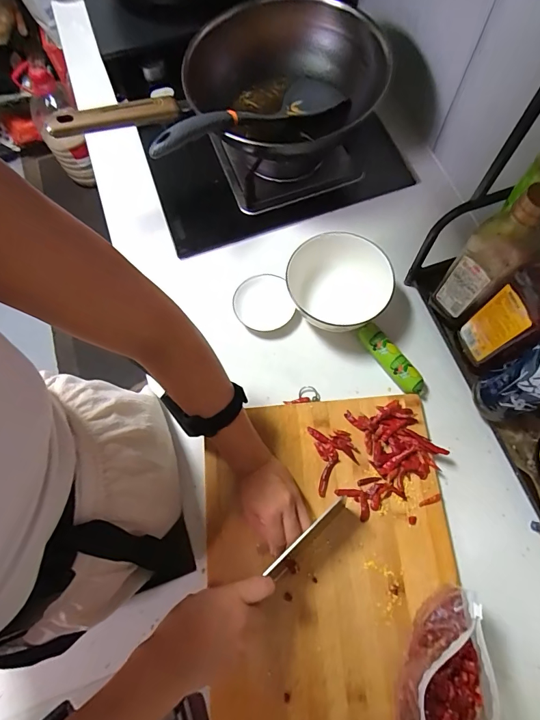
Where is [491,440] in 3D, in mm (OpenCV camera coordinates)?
(308, 112, 522)

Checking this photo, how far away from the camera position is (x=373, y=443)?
0.513m

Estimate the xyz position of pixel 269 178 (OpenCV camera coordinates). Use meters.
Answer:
(0.000, -0.323, 0.684)

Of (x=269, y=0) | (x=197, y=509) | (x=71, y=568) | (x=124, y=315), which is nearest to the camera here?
(x=124, y=315)

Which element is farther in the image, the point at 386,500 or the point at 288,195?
the point at 288,195

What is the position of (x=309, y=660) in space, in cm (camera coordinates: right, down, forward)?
(4.6, 34.9, 43.7)

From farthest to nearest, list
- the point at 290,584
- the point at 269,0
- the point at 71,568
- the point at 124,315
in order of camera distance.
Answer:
the point at 269,0 → the point at 290,584 → the point at 71,568 → the point at 124,315

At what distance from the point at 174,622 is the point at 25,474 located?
19.3 centimetres

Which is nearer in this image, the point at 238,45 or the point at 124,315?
the point at 124,315

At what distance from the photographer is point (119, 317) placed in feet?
1.012

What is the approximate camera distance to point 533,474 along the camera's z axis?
0.493m

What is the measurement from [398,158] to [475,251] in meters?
0.330

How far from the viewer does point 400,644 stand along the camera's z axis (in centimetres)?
44.0

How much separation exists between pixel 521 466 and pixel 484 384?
12.2 centimetres

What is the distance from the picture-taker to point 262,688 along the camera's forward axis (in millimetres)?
430

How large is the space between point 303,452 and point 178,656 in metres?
0.261

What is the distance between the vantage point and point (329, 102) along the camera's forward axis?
0.656m

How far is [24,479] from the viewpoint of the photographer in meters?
0.281

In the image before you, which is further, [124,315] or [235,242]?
[235,242]

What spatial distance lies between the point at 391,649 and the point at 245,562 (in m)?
0.196

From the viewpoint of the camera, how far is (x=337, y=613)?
0.454m

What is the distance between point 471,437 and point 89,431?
487mm

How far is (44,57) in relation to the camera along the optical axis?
52.30 inches
